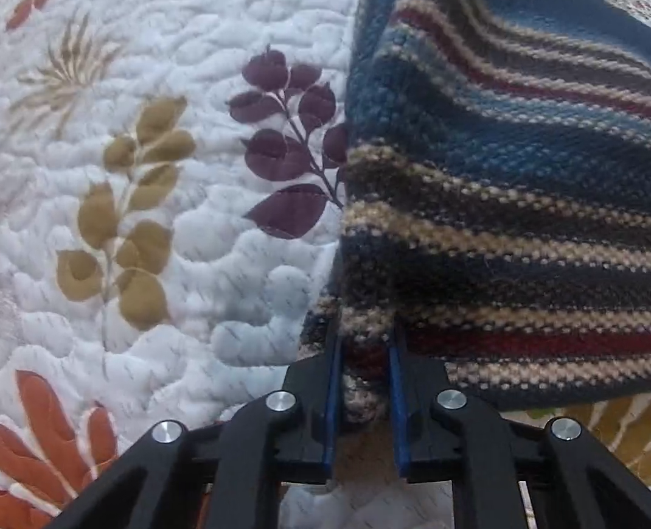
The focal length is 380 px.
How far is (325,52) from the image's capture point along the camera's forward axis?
16.0cm

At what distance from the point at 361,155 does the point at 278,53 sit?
3.24 inches

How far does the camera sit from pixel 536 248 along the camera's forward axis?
12.2cm

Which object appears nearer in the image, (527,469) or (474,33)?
(527,469)

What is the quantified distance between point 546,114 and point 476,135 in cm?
3.8

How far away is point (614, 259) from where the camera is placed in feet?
0.40

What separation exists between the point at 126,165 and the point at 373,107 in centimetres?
10.3

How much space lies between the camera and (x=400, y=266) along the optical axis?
0.12 meters

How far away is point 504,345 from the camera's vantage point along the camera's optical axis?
12.1cm

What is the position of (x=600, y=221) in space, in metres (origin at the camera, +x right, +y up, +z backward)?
(0.109, 0.015, -0.121)

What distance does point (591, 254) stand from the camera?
0.12 m

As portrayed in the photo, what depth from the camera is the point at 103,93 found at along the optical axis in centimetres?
14.9

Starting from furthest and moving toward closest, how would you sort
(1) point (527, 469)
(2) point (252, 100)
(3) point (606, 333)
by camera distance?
(2) point (252, 100) > (3) point (606, 333) > (1) point (527, 469)

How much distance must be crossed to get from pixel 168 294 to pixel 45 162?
98 mm

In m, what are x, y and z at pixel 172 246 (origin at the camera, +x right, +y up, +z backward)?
(-0.057, 0.006, -0.133)

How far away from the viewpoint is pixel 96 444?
0.372 feet

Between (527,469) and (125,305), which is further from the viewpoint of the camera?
(125,305)

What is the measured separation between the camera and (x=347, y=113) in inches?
5.55

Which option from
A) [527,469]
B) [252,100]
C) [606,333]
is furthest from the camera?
[252,100]

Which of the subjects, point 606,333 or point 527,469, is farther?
point 606,333

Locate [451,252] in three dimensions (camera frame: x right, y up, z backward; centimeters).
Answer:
(4.2, 0.4, -12.1)

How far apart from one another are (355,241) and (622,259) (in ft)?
0.37

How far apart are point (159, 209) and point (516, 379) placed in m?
0.15
